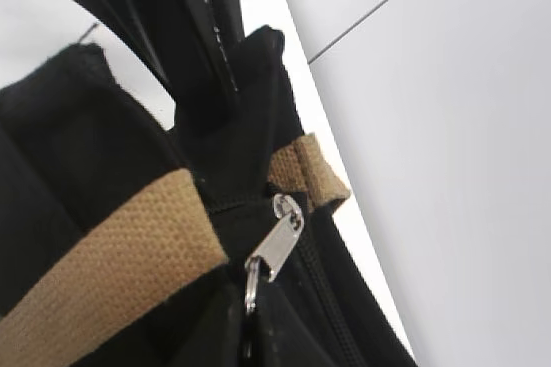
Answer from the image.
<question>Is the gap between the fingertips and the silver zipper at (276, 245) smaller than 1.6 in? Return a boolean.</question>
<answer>true</answer>
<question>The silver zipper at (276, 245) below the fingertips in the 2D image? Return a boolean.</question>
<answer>false</answer>
